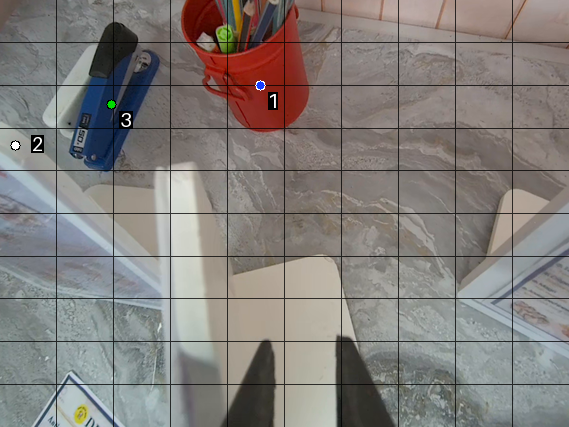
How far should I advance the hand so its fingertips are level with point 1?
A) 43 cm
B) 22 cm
B
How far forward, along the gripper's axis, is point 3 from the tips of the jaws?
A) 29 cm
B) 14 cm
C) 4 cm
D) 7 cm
A
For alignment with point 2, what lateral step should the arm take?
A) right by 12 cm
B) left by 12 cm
B
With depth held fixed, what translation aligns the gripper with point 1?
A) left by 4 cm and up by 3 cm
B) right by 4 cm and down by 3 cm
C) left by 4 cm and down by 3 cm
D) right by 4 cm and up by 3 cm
A
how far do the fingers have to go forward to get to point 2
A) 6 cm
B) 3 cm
A
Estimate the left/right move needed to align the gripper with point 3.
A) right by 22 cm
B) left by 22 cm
B
